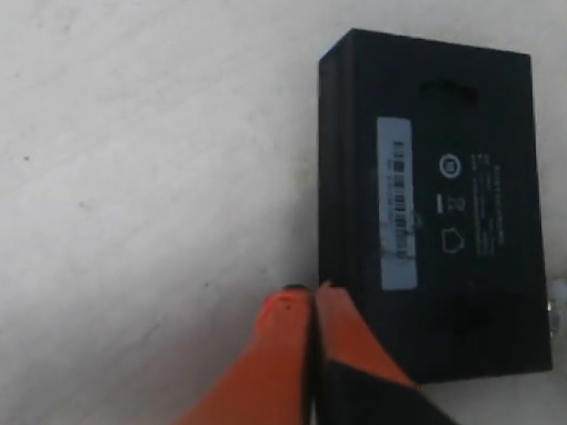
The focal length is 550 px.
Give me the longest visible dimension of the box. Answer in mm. Looks like 80 mm.
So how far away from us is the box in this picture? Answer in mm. About 128 mm from the camera.
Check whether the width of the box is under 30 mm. No.
